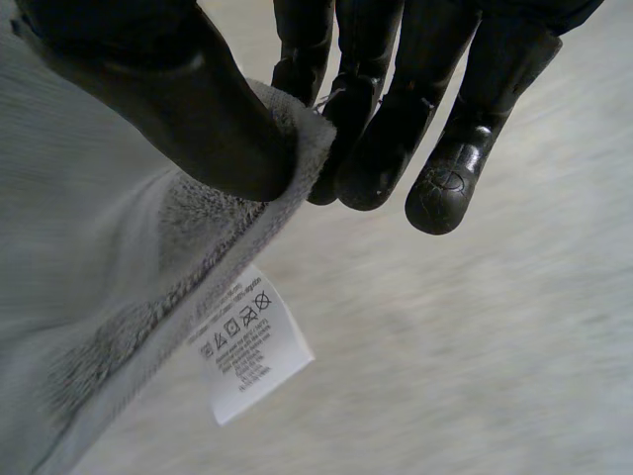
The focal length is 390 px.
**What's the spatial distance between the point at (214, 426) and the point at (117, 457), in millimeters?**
118 mm

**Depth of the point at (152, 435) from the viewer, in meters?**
0.482 m

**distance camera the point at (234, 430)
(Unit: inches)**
19.6 in

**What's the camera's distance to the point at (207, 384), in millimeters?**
510 mm

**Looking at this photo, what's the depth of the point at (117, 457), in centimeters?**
47.0 cm

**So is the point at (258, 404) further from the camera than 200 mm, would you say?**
Yes

